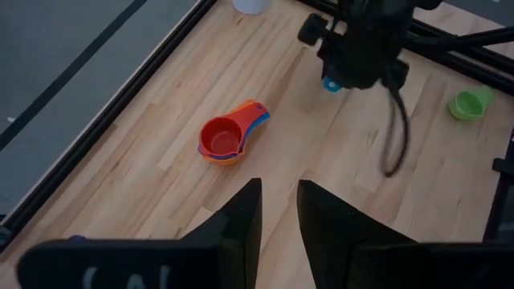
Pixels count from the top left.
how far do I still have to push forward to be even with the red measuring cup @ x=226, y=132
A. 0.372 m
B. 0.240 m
A.
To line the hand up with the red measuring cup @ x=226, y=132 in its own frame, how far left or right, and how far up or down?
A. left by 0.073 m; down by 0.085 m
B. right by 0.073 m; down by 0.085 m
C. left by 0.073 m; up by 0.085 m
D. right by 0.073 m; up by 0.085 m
A.
